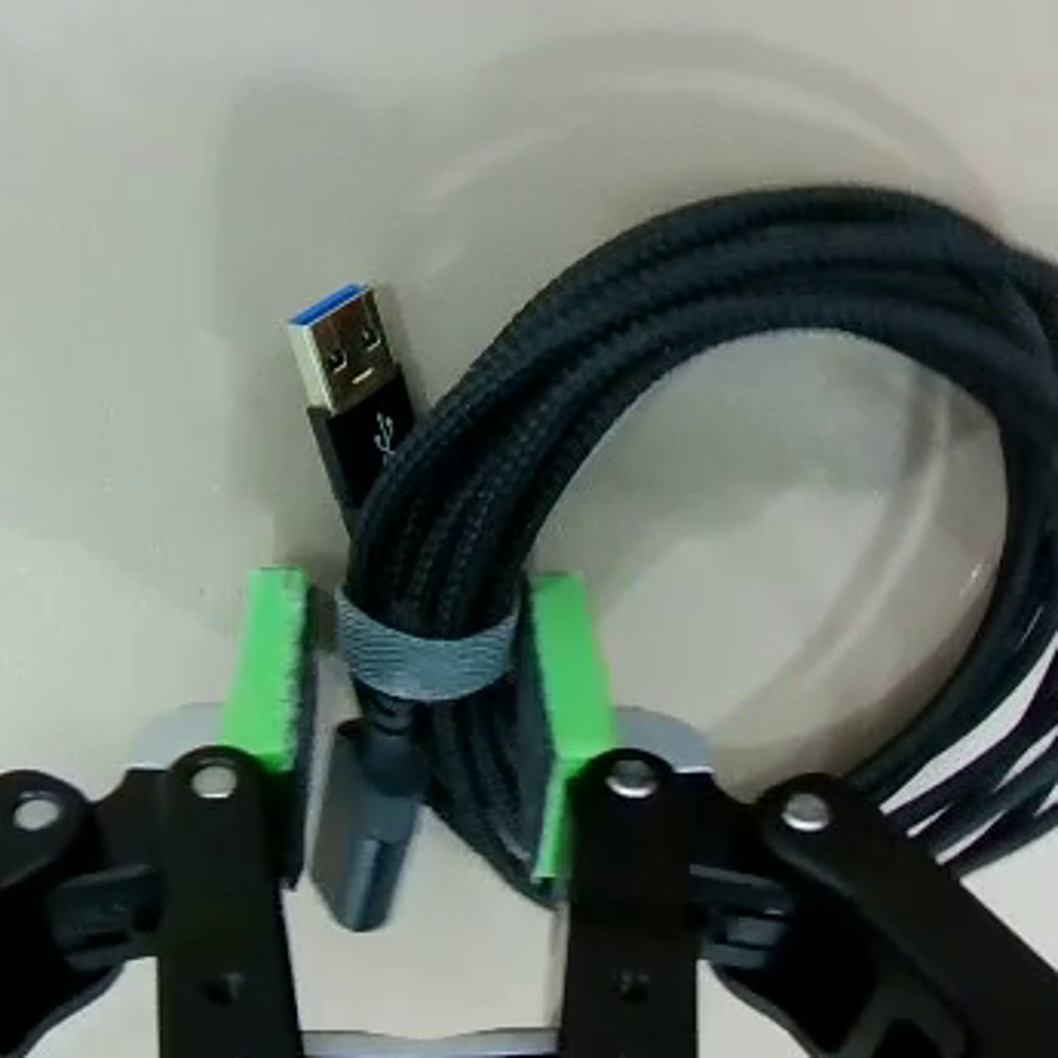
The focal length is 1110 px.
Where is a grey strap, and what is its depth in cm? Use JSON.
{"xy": [415, 651], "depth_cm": 13.9}
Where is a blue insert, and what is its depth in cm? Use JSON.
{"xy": [329, 305], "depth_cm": 13.9}
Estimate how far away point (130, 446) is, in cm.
15.3
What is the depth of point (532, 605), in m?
0.142
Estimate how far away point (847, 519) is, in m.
0.158
